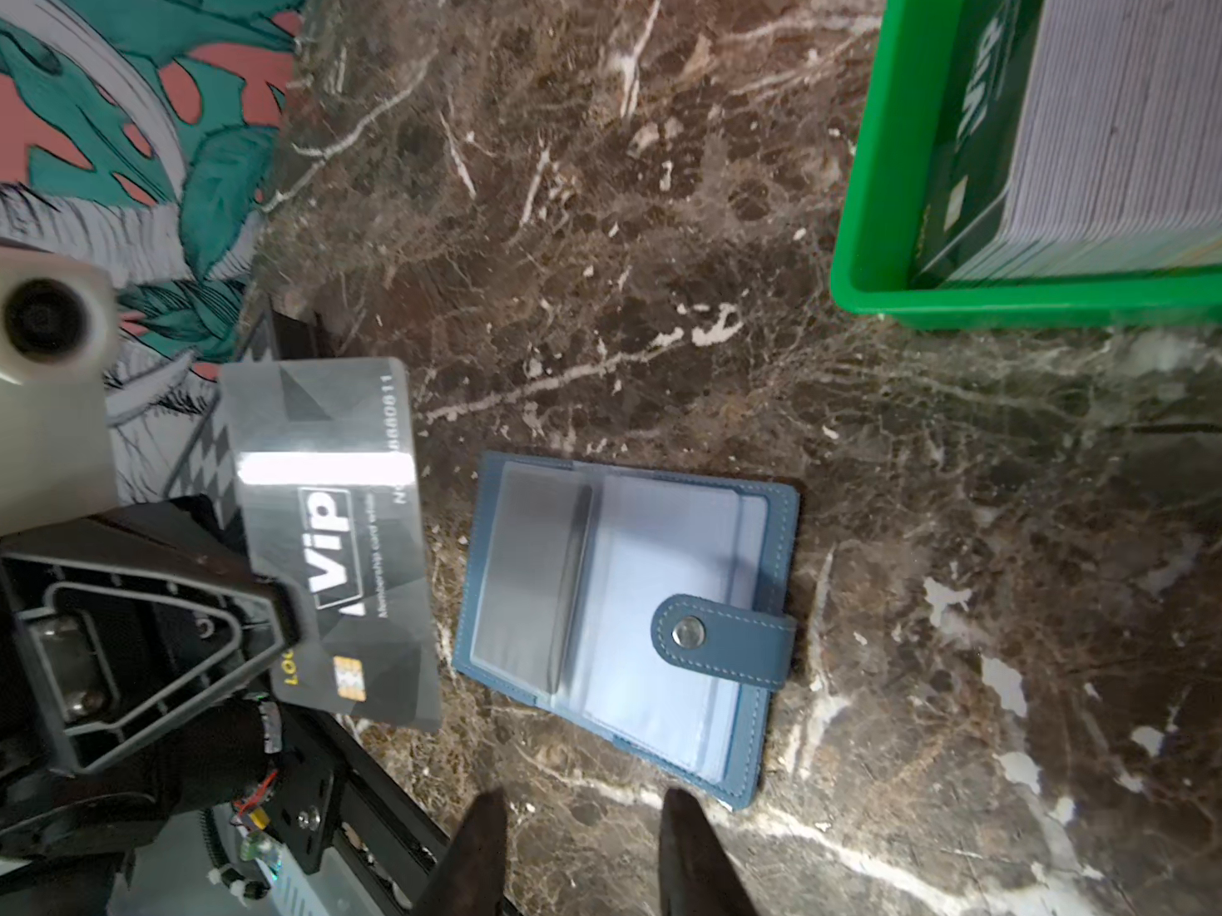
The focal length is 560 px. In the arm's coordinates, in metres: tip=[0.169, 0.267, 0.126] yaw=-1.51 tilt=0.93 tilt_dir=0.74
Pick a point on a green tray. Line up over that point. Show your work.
Green tray: pixel (1207, 293)
Where the gripper would land: (803, 728)
Offset right in the image ≈ 0.099 m
Offset up in the image ≈ 0.089 m
Image right, in the arm's axes = (cos(yaw), sin(yaw)) = (cos(-1.51), sin(-1.51)) = (0.061, -0.998)
Image up, in the arm's axes = (-sin(yaw), cos(yaw)) = (0.998, 0.061)
Move = offset right × image right + offset up × image up = 0.099 × (0.061, -0.998) + 0.089 × (0.998, 0.061) = (0.095, -0.093) m
New position = tip + move = (0.169, 0.267) + (0.095, -0.093) = (0.264, 0.174) m
Distance to move = √(0.095² + (-0.093)²) = 0.133 m
Lined up before the move (within 0.02 m)? 0.133 ≥ 0.02, so no
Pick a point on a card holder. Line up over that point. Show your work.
Card holder: pixel (624, 622)
Where the gripper would land: (803, 728)
Offset right in the image ≈ -0.062 m
Offset up in the image ≈ 0.032 m
Image right, in the arm's axes = (cos(yaw), sin(yaw)) = (cos(-1.51), sin(-1.51)) = (0.061, -0.998)
Image up, in the arm's axes = (-sin(yaw), cos(yaw)) = (0.998, 0.061)
Move = offset right × image right + offset up × image up = -0.062 × (0.061, -0.998) + 0.032 × (0.998, 0.061) = (0.028, 0.064) m
New position = tip + move = (0.169, 0.267) + (0.028, 0.064) = (0.197, 0.331) m
Distance to move = √(0.028² + 0.064²) = 0.070 m
Lined up before the move (within 0.02 m)? 0.070 ≥ 0.02, so no
